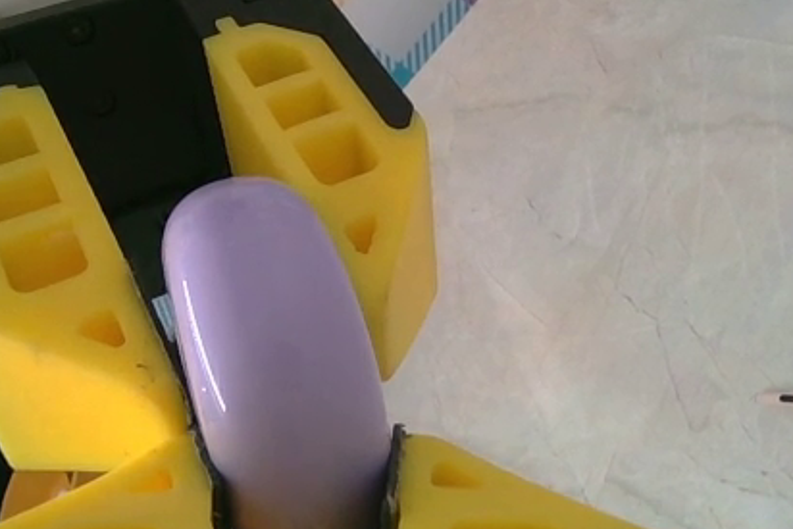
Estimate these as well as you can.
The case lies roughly 25 mm from the fingertips.
